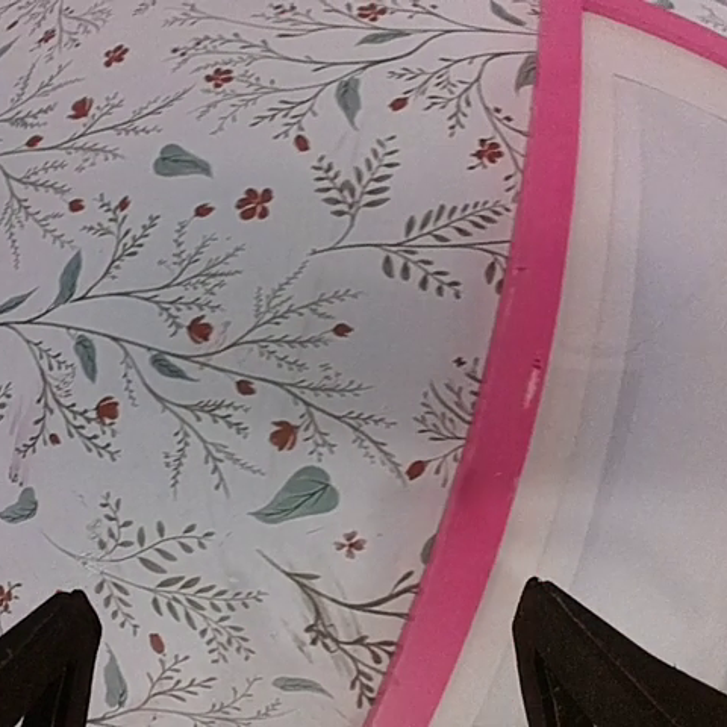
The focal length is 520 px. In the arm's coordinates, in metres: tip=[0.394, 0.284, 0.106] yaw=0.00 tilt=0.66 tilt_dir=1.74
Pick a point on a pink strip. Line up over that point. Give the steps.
Pink strip: pixel (483, 491)
Going straight down, the gripper lands at: (336, 549)
Error right in the picture ≈ 0.053 m
Error up in the picture ≈ 0.021 m
Picture right, in the arm's axes = (cos(yaw), sin(yaw)) = (cos(0.00), sin(0.00)) = (1.000, 0.000)
Picture up, in the arm's axes = (-sin(yaw), cos(yaw)) = (0.000, 1.000)
Move = error right * picture right + error up * picture up = 0.053 * (1.000, 0.000) + 0.021 * (0.000, 1.000) = (0.053, 0.021) m
Goal = tip + move = (0.394, 0.284) + (0.053, 0.021) = (0.447, 0.305) m
Distance to move = sqrt(0.053^2 + 0.021^2) = 0.057 m
Lined up to begin with (within 0.02 m)? 0.057 >= 0.02, so no
